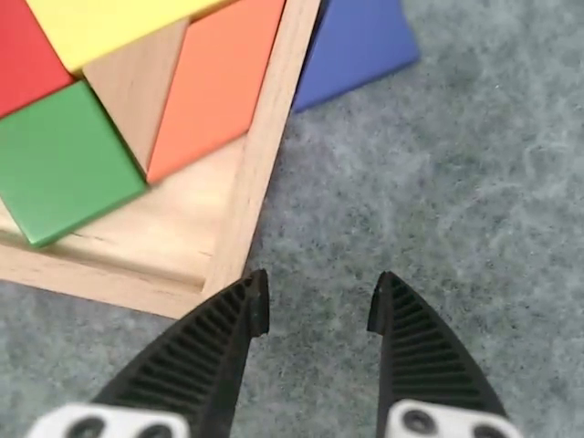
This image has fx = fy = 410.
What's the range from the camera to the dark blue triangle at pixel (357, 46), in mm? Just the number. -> 135
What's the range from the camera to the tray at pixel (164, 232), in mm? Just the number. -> 131
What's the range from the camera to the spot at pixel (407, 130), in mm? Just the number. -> 147
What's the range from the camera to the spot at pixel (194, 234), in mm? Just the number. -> 132
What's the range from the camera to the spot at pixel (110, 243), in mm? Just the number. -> 128
